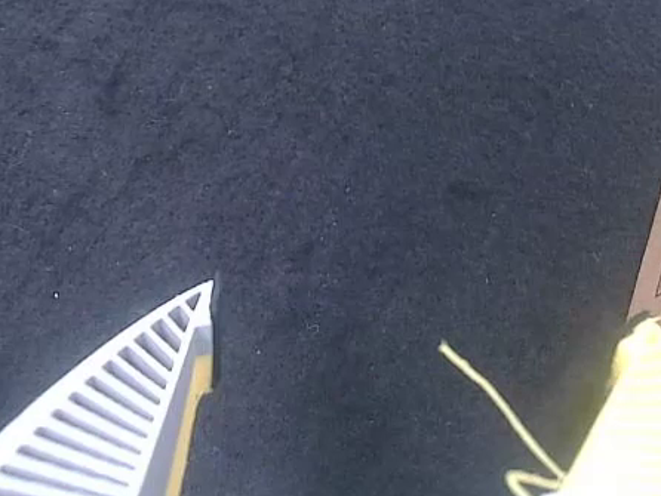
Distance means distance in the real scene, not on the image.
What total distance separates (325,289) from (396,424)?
43mm

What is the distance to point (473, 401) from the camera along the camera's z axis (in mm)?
202

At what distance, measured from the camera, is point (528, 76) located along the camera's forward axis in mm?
255

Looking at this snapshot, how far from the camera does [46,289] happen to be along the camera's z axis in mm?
190

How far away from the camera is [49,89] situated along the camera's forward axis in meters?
0.213

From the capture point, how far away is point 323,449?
0.619ft

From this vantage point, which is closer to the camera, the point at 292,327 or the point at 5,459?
the point at 5,459

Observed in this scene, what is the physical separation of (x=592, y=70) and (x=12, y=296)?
0.721 ft

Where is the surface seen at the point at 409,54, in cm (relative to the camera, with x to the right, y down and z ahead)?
(2.9, -7.2, 24.9)

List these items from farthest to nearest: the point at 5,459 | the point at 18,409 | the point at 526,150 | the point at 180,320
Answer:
the point at 526,150 → the point at 18,409 → the point at 180,320 → the point at 5,459

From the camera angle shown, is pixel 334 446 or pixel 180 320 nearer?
pixel 180 320

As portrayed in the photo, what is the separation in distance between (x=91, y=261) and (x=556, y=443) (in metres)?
0.144

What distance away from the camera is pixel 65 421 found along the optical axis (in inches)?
3.88

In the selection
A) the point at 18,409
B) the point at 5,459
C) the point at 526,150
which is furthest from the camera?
the point at 526,150

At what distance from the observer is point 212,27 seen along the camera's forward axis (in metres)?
0.235

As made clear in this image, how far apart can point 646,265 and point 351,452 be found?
0.380ft

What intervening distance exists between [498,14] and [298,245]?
5.16 inches

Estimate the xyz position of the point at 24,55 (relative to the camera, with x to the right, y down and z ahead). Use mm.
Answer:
(-101, -64, 216)

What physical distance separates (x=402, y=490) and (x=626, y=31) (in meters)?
0.201

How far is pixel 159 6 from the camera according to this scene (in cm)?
23.3

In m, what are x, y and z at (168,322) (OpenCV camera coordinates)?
(-0.029, 0.013, 0.121)

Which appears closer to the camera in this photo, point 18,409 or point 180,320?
point 180,320

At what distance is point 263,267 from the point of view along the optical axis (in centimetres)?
20.5
